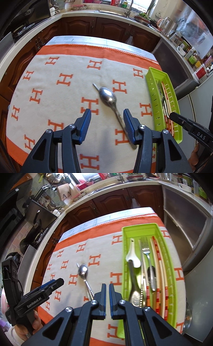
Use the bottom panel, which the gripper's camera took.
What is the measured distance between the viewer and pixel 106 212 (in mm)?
777

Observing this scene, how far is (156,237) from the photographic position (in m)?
0.22

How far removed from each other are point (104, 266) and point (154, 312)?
0.694 ft

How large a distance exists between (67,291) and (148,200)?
101.0 centimetres

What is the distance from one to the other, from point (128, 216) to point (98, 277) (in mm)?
322

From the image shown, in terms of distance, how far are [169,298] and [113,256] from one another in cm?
20.4

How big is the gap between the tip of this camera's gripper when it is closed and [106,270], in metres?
0.12

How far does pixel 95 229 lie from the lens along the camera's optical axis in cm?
37.7

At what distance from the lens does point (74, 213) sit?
0.77 m

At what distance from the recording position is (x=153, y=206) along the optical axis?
24.32 inches

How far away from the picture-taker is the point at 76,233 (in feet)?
1.51

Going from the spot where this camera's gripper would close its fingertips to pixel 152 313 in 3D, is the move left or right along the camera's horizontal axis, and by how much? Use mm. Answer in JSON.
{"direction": "right", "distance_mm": 42}

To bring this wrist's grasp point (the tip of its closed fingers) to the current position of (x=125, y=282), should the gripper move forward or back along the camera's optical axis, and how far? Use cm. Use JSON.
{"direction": "forward", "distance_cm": 4.7}

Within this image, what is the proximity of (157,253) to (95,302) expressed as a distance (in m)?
0.20

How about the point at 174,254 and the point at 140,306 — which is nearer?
the point at 140,306

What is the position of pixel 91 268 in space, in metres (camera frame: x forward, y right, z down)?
(0.276, -0.051, 0.012)

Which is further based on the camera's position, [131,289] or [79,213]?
[79,213]

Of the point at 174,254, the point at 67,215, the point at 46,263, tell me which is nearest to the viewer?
the point at 174,254

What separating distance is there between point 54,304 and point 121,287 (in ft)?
0.98

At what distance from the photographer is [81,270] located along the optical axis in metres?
0.28

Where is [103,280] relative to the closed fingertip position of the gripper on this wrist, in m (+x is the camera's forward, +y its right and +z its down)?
(0.109, -0.010, 0.010)

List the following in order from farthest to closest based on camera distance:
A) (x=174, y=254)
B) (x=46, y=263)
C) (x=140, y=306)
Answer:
(x=46, y=263), (x=174, y=254), (x=140, y=306)

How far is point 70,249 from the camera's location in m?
0.39

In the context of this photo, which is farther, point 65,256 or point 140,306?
point 65,256

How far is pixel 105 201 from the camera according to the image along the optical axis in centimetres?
65.7

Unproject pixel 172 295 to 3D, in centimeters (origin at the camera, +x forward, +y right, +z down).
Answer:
(12.0, 13.8, 6.5)

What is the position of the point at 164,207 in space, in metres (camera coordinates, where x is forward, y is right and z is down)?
(0.527, 0.599, -0.591)
